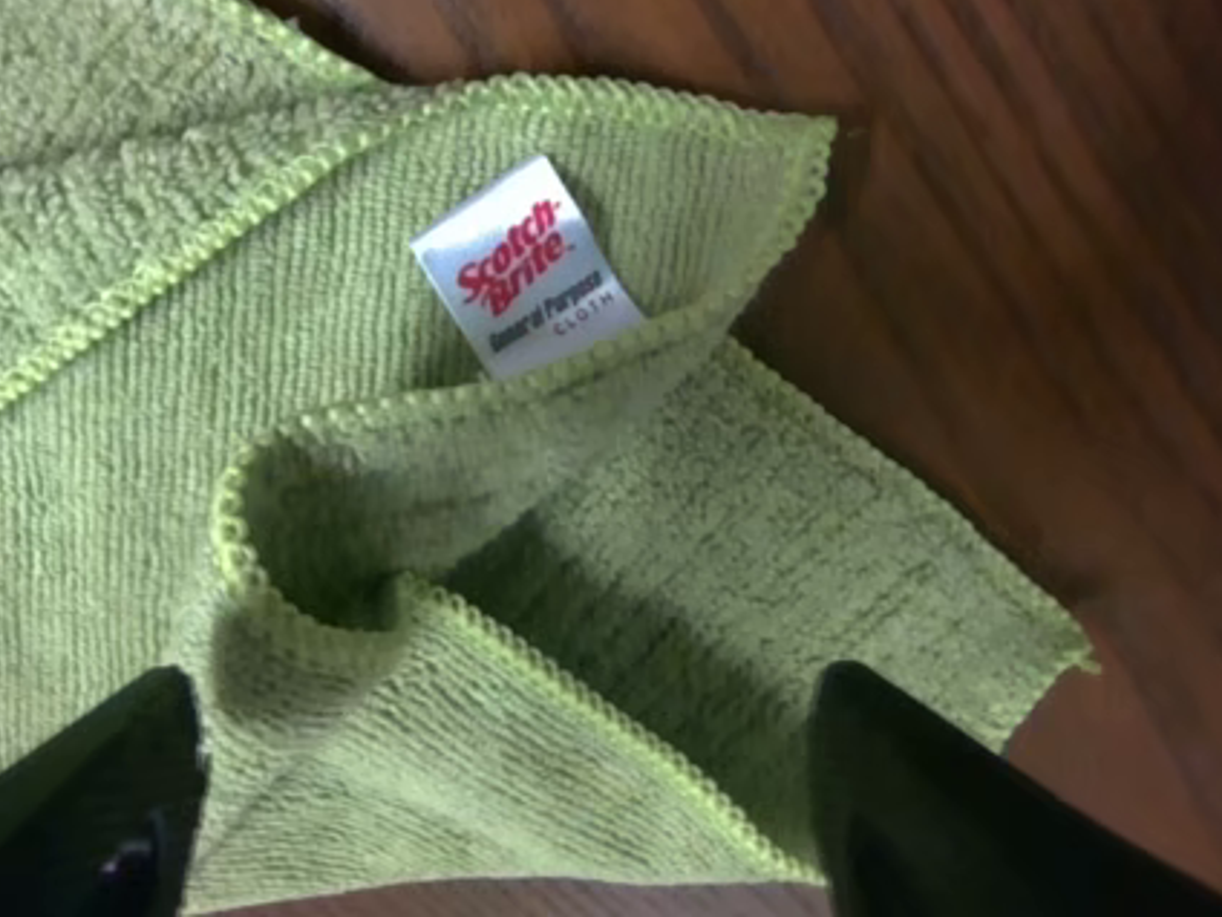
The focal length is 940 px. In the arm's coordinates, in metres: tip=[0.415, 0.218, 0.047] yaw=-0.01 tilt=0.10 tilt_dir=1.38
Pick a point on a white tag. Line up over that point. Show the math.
White tag: at (523, 281)
Going straight down, the gripper lands at: (489, 554)
Offset right in the image ≈ 0.005 m
Offset up in the image ≈ 0.038 m
Image right, in the arm's axes = (cos(yaw), sin(yaw)) = (cos(-0.01), sin(-0.01)) = (1.000, -0.010)
Image up, in the arm's axes = (-sin(yaw), cos(yaw)) = (0.010, 1.000)
Move = offset right × image right + offset up × image up = 0.005 × (1.000, -0.010) + 0.038 × (0.010, 1.000) = (0.005, 0.038) m
Goal = tip + move = (0.415, 0.218) + (0.005, 0.038) = (0.420, 0.256) m
Length of the move = √(0.005² + 0.038²) = 0.038 m
Lined up already (within 0.02 m)? 0.038 ≥ 0.02, so no
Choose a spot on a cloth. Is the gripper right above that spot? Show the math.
Cloth: at (50, 425)
Going straight down, the gripper lands at: (489, 554)
Offset right in the image ≈ -0.063 m
Offset up in the image ≈ 0.015 m
Image right, in the arm's axes = (cos(yaw), sin(yaw)) = (cos(-0.01), sin(-0.01)) = (1.000, -0.010)
Image up, in the arm's axes = (-sin(yaw), cos(yaw)) = (0.010, 1.000)
Move = offset right × image right + offset up × image up = -0.063 × (1.000, -0.010) + 0.015 × (0.010, 1.000) = (-0.063, 0.016) m
Goal = tip + move = (0.415, 0.218) + (-0.063, 0.016) = (0.352, 0.234) m
Length of the move = √((-0.063)² + 0.016²) = 0.065 m
Lined up (within 0.02 m)? 0.065 ≥ 0.02, so no
